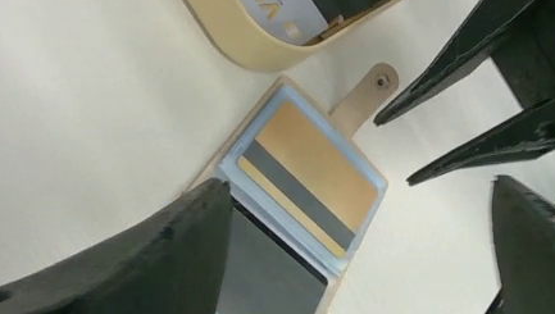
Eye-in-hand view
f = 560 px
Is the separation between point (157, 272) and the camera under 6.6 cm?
no
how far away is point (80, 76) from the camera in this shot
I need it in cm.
around 28.1 cm
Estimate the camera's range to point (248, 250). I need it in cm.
around 29.5 cm
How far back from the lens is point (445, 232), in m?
around 0.391 m
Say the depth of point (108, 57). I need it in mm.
around 291 mm
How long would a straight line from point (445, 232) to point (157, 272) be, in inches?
around 12.8 in
